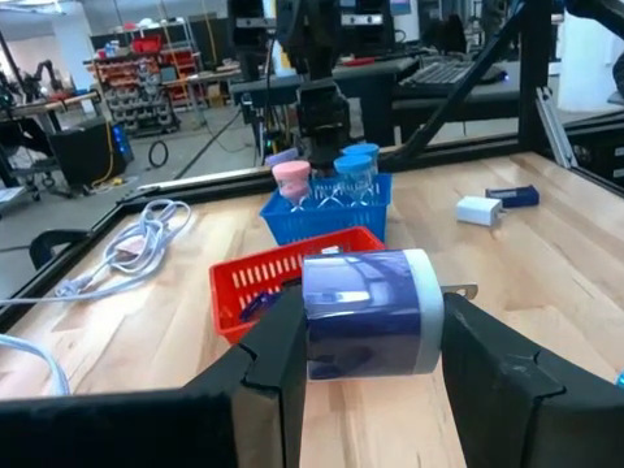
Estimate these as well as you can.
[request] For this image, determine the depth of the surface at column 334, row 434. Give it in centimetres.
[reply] I'd say 26.9 cm.
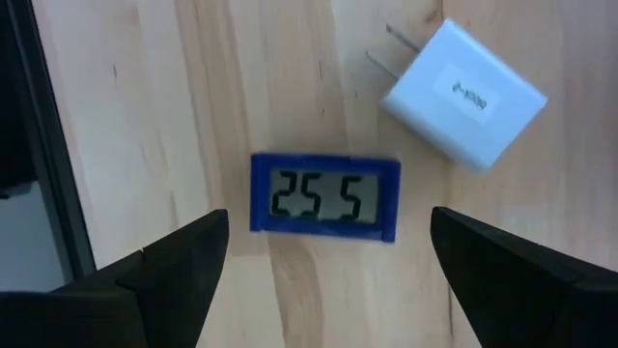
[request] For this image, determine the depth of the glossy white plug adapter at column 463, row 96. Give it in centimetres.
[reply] I'd say 11.1 cm.
